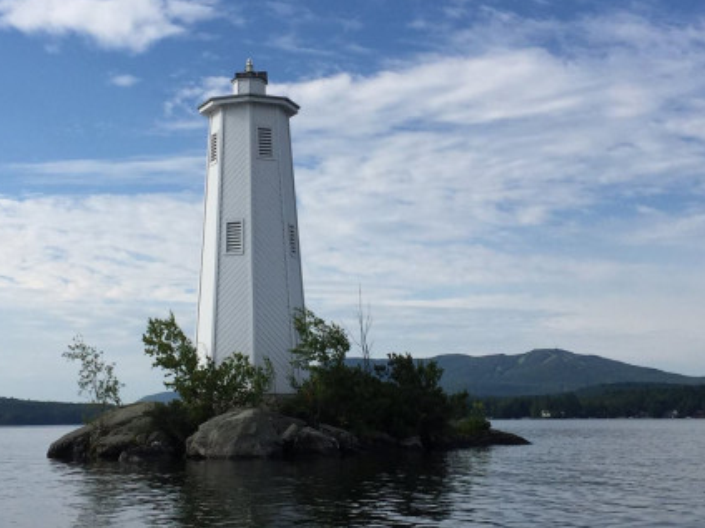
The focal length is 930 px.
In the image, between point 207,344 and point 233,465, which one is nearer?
point 233,465

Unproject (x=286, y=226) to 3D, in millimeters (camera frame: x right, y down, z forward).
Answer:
(-3855, -2173, 53885)

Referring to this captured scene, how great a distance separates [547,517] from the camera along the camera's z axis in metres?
25.4

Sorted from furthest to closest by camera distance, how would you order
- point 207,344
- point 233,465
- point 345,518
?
point 207,344 > point 233,465 > point 345,518

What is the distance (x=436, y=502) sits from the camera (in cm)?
2909

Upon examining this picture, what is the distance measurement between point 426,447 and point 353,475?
2460cm

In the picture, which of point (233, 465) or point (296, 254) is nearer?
point (233, 465)

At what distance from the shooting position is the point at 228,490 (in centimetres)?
3213

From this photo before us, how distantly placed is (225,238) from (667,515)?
32.2 m

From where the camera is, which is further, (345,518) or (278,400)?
(278,400)

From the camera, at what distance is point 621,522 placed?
24382 millimetres

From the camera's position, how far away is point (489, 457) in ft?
176

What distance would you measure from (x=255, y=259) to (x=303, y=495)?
23.7 m

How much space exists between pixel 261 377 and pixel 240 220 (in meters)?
8.99

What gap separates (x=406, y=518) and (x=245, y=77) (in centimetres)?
3644

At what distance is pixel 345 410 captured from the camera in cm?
5586

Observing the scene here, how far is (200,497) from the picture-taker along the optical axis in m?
30.2

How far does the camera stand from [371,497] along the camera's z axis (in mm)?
30226

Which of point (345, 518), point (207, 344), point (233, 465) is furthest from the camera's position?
point (207, 344)

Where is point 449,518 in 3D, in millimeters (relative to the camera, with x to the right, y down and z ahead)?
(2485, 6625, 24902)

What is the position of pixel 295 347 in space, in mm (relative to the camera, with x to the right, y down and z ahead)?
(-3394, 4865, 54380)

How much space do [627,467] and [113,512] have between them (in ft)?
91.7

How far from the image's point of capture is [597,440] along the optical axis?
8155cm
